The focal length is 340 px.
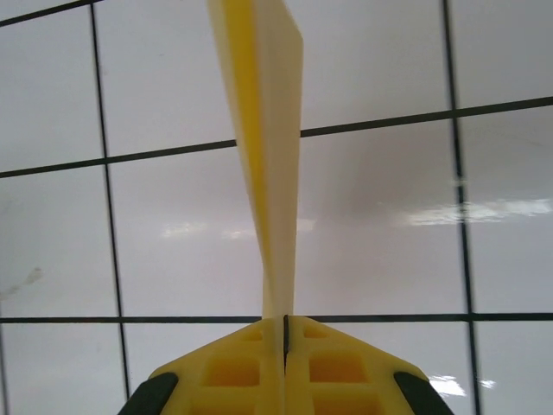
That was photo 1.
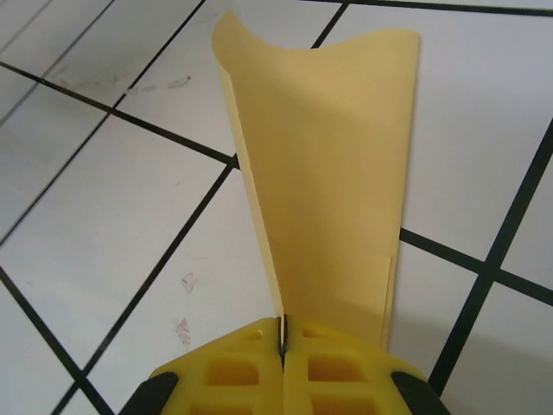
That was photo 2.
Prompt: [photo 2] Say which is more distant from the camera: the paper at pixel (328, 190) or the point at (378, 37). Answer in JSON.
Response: {"answer": "point at (378, 37)"}

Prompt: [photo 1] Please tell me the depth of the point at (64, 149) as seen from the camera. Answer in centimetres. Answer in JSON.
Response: {"answer_cm": 21.9}

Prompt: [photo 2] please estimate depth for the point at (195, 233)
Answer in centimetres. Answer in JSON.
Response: {"answer_cm": 13.5}

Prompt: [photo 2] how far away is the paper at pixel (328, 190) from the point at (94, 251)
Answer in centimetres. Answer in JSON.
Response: {"answer_cm": 10.6}

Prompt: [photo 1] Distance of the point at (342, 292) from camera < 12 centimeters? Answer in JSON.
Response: {"answer": false}

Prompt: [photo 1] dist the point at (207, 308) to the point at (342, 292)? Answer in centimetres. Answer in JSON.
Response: {"answer_cm": 7.9}

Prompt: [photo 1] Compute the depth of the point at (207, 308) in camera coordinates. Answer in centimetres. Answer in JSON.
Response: {"answer_cm": 19.9}

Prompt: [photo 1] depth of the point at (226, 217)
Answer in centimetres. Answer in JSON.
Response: {"answer_cm": 19.5}

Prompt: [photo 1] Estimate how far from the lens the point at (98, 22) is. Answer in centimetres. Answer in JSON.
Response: {"answer_cm": 20.9}

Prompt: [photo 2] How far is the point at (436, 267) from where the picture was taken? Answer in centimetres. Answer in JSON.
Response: {"answer_cm": 9.9}

